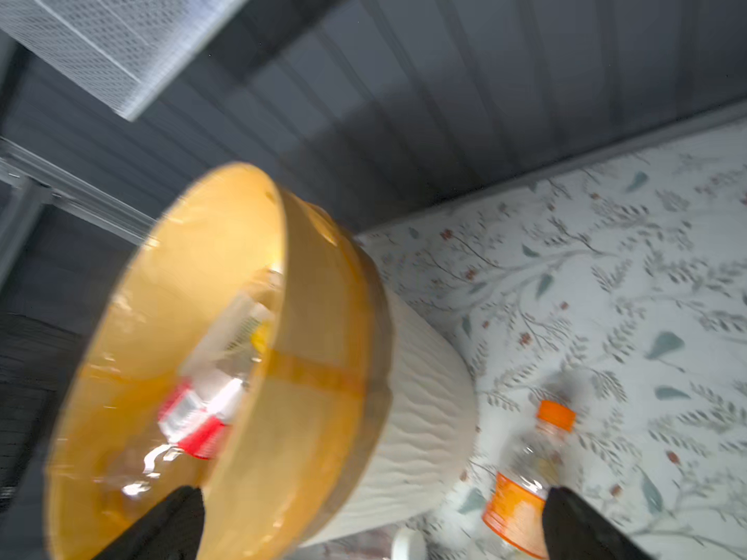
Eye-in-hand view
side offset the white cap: right 35 mm
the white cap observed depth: 336 mm
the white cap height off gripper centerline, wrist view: down 254 mm
